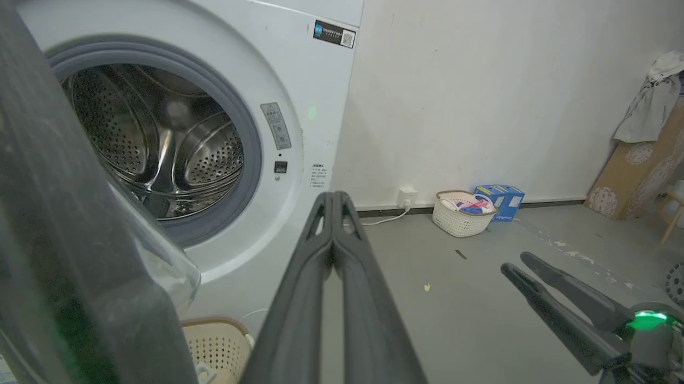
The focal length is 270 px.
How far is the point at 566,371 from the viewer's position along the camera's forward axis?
749 mm

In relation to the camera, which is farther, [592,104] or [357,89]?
[592,104]

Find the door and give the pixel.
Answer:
(59, 241)

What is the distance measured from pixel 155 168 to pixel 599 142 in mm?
2517

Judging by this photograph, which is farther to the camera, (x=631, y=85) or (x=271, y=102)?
(x=631, y=85)

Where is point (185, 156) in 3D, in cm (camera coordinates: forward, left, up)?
(76.4, 45.4, 10.4)

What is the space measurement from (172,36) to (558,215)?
2294mm

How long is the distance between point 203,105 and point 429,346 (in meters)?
0.925

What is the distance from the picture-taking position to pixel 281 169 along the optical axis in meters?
0.477

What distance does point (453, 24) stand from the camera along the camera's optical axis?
3.303 ft

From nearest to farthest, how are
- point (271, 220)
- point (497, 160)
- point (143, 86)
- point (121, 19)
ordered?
point (121, 19)
point (271, 220)
point (143, 86)
point (497, 160)

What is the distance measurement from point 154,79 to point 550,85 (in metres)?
1.715

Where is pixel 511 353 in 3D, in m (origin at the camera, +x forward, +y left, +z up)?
(0.784, -0.500, -0.479)

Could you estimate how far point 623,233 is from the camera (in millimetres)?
1688

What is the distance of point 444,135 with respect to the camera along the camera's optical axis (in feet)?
4.162

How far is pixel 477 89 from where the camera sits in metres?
1.197

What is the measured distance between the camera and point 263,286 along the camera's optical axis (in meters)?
0.568

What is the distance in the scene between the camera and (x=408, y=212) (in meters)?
1.447
